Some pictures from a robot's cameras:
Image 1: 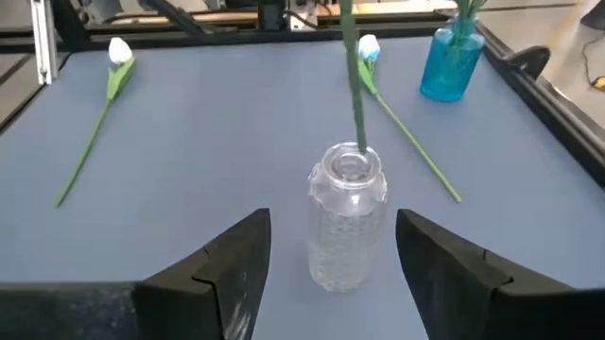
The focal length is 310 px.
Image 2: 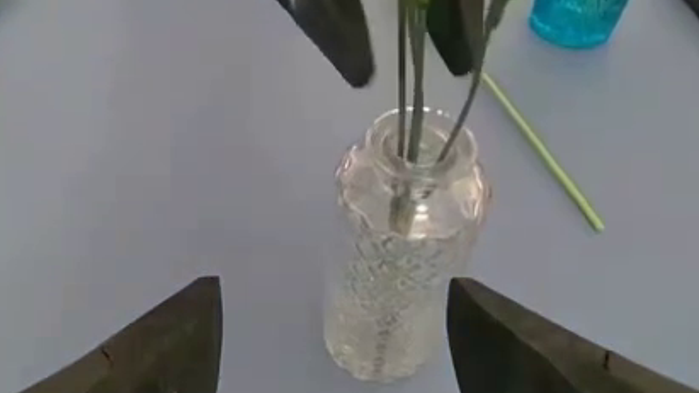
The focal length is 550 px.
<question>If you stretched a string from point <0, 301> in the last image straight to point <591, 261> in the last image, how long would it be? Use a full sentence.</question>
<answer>Taking depth into account, point <0, 301> in the last image and point <591, 261> in the last image are 329mm apart.</answer>
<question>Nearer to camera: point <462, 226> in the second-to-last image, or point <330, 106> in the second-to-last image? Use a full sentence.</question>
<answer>Comparing point <462, 226> in the second-to-last image with point <330, 106> in the second-to-last image, the nearer to the camera is point <462, 226> in the second-to-last image.</answer>
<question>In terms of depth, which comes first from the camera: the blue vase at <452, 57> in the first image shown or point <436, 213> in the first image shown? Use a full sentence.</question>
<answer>When the blue vase at <452, 57> in the first image shown and point <436, 213> in the first image shown are compared by distance to the camera, the closer is point <436, 213> in the first image shown.</answer>
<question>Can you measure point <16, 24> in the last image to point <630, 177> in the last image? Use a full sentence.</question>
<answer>Point <16, 24> in the last image and point <630, 177> in the last image sit about 480mm from each other.</answer>
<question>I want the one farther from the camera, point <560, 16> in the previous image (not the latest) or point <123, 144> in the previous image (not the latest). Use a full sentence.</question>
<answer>For point <560, 16> in the previous image (not the latest) versus point <123, 144> in the previous image (not the latest), the deeper object is point <560, 16> in the previous image (not the latest).</answer>
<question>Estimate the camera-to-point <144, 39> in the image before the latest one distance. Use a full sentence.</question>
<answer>The camera sees point <144, 39> in the image before the latest one at a depth of 555mm.</answer>
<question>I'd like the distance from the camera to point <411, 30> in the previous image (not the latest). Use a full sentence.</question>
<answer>The camera is separated from point <411, 30> in the previous image (not the latest) by 570mm.</answer>
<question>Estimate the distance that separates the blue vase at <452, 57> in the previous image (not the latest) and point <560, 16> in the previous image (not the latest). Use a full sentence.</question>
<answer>The direct distance between the blue vase at <452, 57> in the previous image (not the latest) and point <560, 16> in the previous image (not the latest) works out to 3358mm.</answer>
